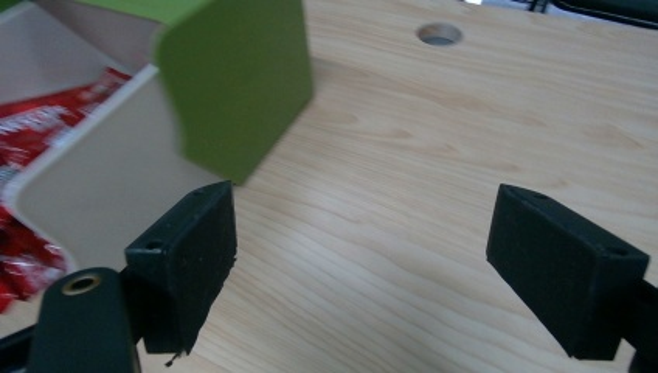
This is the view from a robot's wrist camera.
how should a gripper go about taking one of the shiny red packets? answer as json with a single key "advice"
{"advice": "reach in through the open side, pinch one packet gently by its edge so the wrapper doesn't tear, and keep clear of the side panels"}

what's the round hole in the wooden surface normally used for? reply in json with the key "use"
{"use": "passing cables through the desk"}

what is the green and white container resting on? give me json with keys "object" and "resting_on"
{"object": "green and white container", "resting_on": "light wooden table"}

What is the distance between the camera and the spot located at (233, 86)?
21.3 cm

